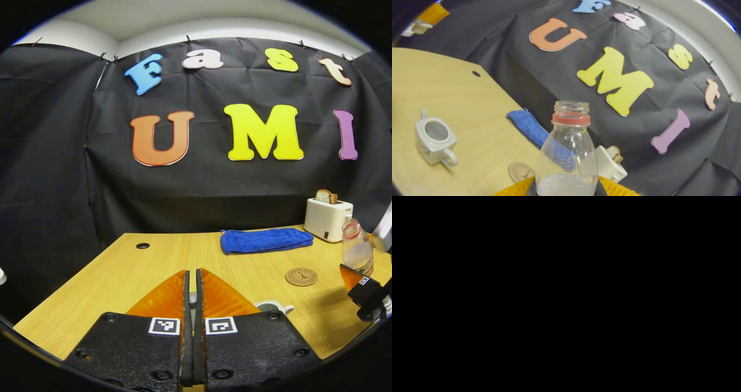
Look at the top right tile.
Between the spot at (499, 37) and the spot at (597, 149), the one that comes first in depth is the spot at (597, 149).
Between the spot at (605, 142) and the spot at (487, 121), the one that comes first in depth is the spot at (487, 121).
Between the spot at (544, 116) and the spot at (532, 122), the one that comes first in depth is the spot at (532, 122).
